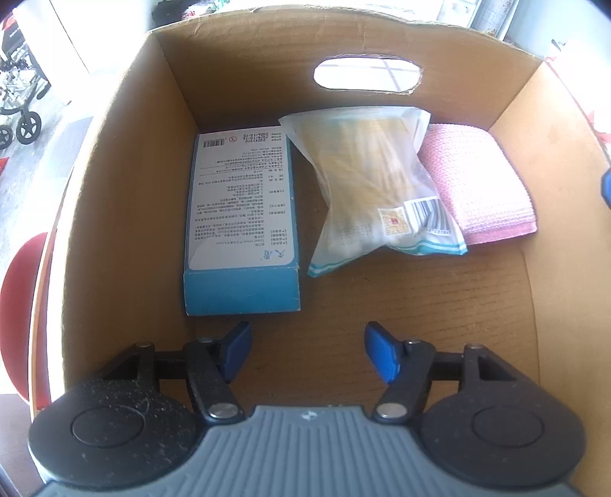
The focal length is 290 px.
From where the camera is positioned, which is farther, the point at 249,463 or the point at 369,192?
the point at 369,192

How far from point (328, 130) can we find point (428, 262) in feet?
0.387

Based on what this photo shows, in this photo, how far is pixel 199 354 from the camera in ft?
0.292

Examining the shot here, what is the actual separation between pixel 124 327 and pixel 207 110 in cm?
17.9

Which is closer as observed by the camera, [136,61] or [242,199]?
[136,61]

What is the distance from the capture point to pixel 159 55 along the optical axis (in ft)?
0.421

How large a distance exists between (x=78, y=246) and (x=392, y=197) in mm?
168

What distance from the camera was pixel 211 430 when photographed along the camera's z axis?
0.172 feet

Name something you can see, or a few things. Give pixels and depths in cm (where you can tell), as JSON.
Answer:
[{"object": "blue-and-white printed carton", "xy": [241, 198], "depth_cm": 17.8}, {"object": "open cardboard box", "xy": [115, 191], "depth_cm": 10.1}, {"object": "red stool", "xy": [23, 306]}, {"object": "folded pink knitted cloth", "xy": [481, 179], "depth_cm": 17.6}]

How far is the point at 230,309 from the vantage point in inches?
6.35

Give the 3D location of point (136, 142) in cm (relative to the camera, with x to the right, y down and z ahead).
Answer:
(-8.8, -6.0, 11.7)

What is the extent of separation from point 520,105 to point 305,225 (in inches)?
8.34

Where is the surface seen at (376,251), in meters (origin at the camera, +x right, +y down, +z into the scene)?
(0.047, -0.007, 0.195)

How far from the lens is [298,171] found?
0.199 meters

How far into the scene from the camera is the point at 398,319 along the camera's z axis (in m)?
0.184

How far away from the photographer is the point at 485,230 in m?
0.169

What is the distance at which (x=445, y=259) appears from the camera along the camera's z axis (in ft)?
0.637

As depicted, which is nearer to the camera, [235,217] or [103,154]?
[103,154]
